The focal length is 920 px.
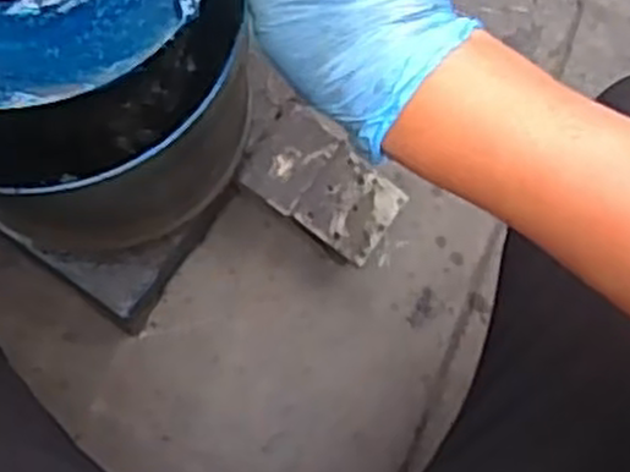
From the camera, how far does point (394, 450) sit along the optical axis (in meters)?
0.815

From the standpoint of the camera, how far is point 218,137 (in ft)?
2.091

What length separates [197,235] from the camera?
797 mm

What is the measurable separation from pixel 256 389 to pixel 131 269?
15.8cm

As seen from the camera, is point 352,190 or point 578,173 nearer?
point 578,173

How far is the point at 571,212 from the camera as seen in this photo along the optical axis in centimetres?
34.0

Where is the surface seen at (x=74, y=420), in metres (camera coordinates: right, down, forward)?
(-0.205, 0.157, 0.782)

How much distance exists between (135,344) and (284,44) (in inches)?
18.74

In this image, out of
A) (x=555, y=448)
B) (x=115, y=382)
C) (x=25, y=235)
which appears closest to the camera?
(x=555, y=448)

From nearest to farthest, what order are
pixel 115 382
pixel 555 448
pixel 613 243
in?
1. pixel 613 243
2. pixel 555 448
3. pixel 115 382

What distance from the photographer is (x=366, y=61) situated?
1.184 ft

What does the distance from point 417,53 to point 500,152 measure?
0.050 meters

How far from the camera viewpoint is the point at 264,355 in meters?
0.806

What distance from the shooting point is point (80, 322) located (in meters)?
0.802

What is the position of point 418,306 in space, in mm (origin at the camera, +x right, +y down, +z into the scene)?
(94, 64, 824)

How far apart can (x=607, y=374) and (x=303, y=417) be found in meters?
0.378

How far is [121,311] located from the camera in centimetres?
73.4

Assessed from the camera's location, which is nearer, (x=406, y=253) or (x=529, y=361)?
(x=529, y=361)

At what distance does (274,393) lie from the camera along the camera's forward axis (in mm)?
800

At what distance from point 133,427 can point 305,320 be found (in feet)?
0.570

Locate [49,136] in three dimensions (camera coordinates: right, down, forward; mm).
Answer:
(-152, -57, 527)

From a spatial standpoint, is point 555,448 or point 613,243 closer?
point 613,243
